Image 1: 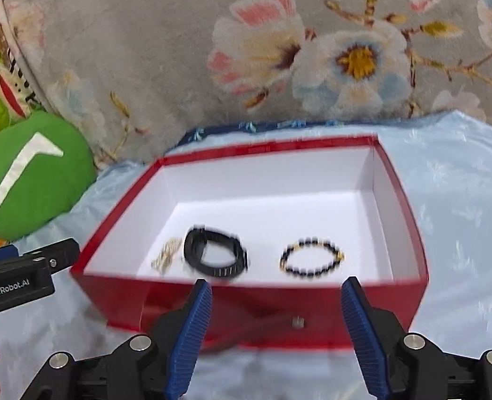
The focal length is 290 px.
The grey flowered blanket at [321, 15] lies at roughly 39cm from the camera.
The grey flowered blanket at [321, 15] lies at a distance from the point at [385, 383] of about 48cm.
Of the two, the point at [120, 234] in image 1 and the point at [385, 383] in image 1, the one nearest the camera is the point at [385, 383] in image 1.
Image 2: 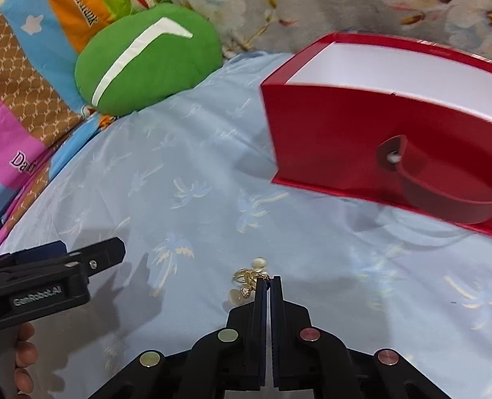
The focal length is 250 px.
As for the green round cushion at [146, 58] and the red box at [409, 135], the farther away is the green round cushion.
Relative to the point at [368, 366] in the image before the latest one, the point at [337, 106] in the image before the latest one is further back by 43cm.
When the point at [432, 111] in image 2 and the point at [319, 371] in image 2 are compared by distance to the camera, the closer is the point at [319, 371] in image 2.
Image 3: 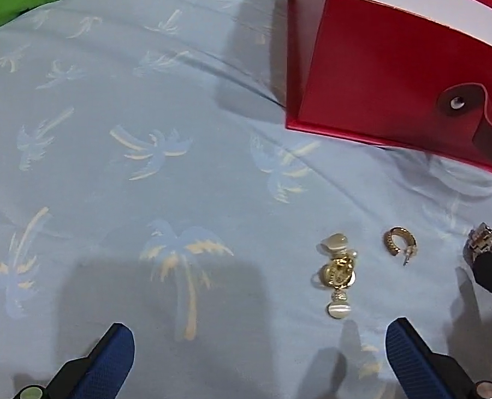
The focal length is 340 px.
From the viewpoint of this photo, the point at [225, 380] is 12cm away.
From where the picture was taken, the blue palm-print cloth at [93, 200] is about 16cm away.
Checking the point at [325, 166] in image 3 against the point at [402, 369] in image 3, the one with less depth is the point at [402, 369] in image 3.
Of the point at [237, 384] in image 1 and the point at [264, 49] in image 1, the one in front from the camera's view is the point at [237, 384] in image 1.
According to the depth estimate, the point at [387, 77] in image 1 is 44cm from the camera.
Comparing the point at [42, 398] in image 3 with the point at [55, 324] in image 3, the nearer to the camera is the point at [42, 398] in image 3.
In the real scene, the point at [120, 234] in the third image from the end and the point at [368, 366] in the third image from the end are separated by 34cm, point to point.
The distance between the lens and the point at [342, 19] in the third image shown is 15cm.
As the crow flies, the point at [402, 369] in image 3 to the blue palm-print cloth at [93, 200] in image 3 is 16cm.
